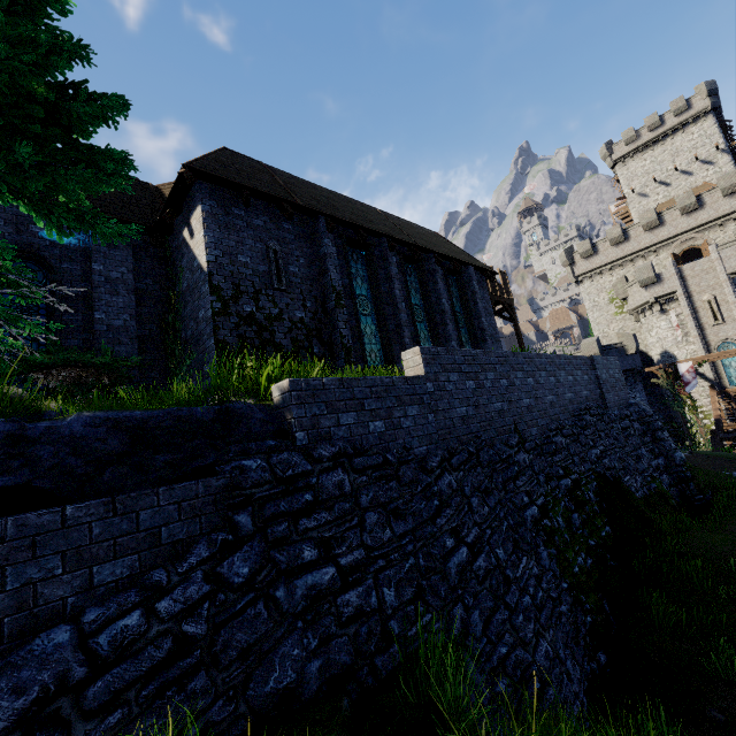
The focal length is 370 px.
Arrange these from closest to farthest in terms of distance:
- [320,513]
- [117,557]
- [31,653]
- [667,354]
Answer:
[31,653], [117,557], [320,513], [667,354]

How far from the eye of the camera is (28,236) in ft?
32.2

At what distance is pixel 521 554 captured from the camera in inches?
273

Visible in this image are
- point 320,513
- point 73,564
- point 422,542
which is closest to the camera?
point 73,564

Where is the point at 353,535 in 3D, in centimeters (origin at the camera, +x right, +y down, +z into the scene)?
(-19, 221, 487)

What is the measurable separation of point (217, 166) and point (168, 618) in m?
11.3

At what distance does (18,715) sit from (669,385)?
3355 cm

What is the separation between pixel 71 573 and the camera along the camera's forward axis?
3197 millimetres

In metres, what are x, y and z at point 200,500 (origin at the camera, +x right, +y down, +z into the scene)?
(-1.82, 1.45, 4.00)

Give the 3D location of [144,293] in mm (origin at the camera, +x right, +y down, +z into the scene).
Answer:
(-6890, -2285, 11336)

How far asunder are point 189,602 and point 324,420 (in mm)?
2598

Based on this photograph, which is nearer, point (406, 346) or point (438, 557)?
point (438, 557)

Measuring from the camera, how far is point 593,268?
1613 inches

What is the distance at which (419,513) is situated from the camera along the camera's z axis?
5.84 meters

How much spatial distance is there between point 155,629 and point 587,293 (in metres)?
48.2

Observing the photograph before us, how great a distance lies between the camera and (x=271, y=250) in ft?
36.5

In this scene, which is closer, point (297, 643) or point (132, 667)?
point (132, 667)

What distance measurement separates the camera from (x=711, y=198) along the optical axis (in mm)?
33938

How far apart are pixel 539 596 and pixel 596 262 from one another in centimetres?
4372

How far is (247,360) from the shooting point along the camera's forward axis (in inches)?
280

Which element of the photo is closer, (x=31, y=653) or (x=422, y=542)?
(x=31, y=653)

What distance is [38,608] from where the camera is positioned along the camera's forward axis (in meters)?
3.02

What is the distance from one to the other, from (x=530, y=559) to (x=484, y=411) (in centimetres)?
299
